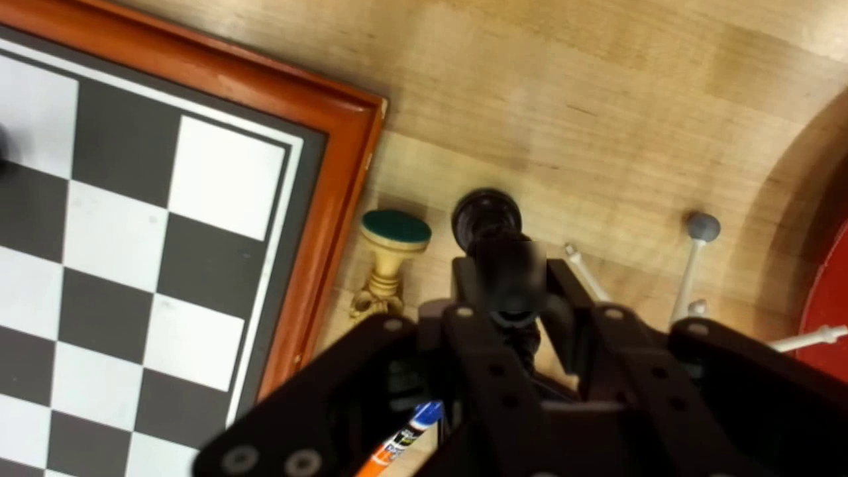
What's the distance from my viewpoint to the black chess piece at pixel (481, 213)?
198 mm
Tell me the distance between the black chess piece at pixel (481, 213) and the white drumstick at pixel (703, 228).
93 mm
